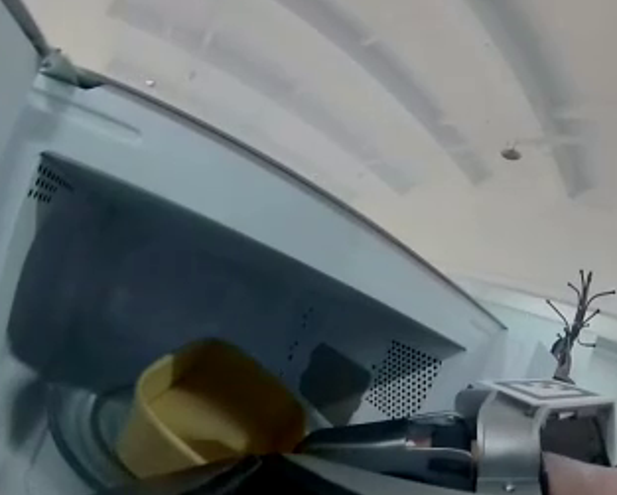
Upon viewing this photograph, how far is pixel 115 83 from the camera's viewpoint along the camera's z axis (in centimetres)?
9.3

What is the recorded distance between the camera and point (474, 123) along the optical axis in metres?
3.57

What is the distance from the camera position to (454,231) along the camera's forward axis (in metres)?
4.77

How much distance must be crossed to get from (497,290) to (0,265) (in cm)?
511.6

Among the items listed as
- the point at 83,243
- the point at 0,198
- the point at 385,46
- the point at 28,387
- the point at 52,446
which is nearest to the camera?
the point at 0,198

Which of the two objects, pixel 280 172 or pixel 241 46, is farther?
pixel 241 46

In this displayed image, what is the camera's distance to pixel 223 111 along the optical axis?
4756mm

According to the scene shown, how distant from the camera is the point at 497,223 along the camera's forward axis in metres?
4.35

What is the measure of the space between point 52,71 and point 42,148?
0.092 ft

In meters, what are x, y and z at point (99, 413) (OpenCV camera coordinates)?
(-0.174, 0.135, 0.186)

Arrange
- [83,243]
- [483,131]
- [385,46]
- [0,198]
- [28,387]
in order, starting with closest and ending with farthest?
1. [0,198]
2. [28,387]
3. [83,243]
4. [385,46]
5. [483,131]

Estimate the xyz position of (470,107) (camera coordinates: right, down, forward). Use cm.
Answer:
(192.3, -169.5, 337.9)

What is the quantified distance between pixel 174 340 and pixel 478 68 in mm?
3744

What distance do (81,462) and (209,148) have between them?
0.672ft

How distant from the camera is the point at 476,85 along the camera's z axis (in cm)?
305.6

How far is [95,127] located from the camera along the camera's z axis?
9.1 cm

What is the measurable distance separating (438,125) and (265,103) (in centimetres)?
245.3

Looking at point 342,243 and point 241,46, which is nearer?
point 342,243

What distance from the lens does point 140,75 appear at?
4.18 m

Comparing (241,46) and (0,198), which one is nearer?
(0,198)

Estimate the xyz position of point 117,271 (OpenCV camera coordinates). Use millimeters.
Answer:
(-218, 20, 298)

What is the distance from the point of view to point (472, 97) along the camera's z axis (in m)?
3.24

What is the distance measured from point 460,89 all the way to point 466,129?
0.64 meters
